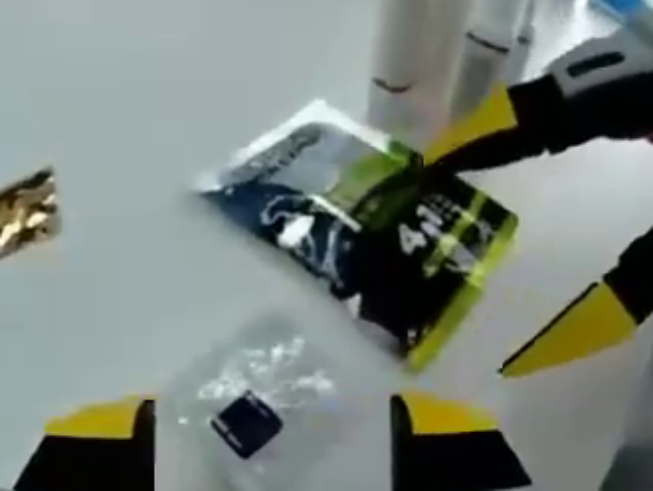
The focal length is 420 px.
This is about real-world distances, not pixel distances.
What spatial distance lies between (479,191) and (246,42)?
9.73 inches

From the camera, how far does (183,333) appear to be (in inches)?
7.09

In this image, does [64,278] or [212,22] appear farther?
[212,22]

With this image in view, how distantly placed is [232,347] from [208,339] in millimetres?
11

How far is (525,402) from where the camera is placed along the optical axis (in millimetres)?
174

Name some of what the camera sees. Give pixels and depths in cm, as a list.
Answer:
- small gold sachet (14,216): 20.7 cm
- blue label (258,408): 16.4 cm
- white round table (80,72): 30.9 cm

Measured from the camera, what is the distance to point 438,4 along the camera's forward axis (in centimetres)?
22.1

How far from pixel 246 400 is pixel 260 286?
0.188ft

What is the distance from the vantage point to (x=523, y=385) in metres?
0.18

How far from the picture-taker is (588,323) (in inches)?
4.57

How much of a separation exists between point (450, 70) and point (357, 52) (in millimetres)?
118

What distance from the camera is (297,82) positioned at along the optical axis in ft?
1.02

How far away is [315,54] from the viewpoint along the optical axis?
341 mm

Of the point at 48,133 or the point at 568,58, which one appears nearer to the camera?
the point at 568,58

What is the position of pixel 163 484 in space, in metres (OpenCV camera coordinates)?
(-0.061, 0.097, 0.139)

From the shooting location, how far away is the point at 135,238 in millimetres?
208

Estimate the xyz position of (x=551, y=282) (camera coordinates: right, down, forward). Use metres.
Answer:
(0.130, 0.022, 0.216)
